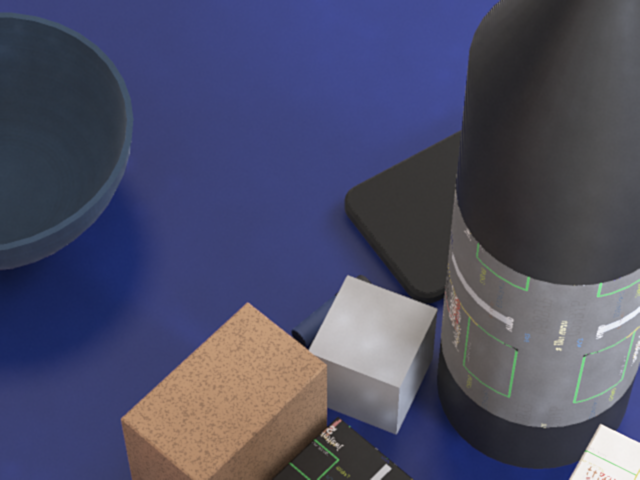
- the cube seen at column 375, row 352 z-depth: 0.85 metres
- distance from pixel column 347, row 409 to pixel column 547, row 350: 0.13 metres
- z offset pixel column 126, row 328 from pixel column 617, row 149: 0.24 metres
- depth at pixel column 347, row 409: 0.88 metres
